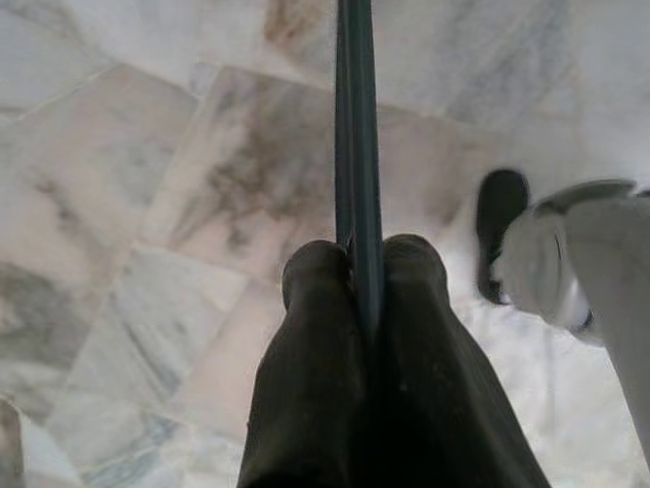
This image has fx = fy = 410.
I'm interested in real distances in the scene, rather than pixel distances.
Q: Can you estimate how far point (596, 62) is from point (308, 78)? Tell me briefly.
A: Roughly 15.2 inches.
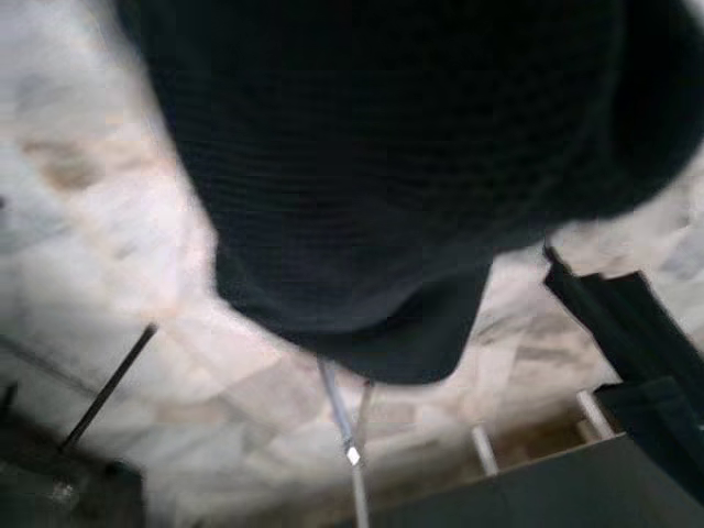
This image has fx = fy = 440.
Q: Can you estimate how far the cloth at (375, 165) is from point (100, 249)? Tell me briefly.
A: Roughly 38.9 inches.
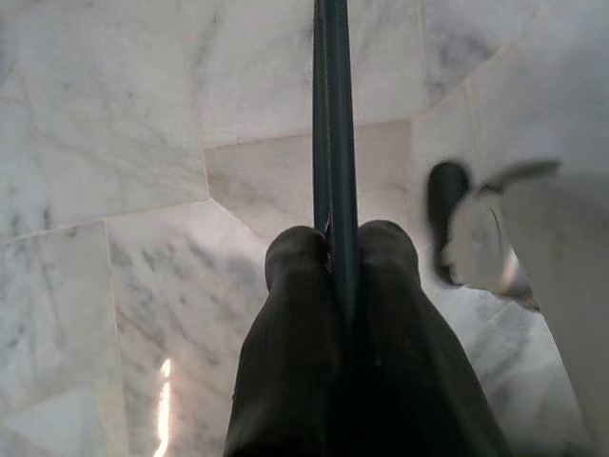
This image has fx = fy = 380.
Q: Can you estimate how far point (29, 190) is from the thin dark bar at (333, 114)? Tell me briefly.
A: Roughly 31.6 inches.
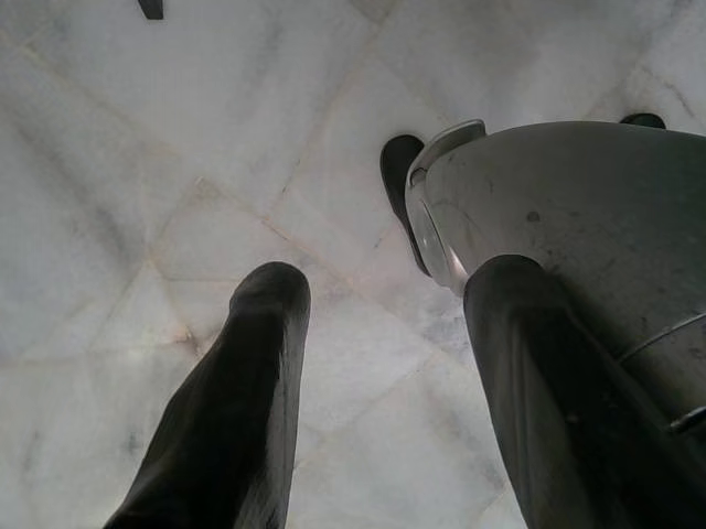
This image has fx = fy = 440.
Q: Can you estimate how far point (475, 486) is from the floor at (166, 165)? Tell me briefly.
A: Roughly 25.8 inches.
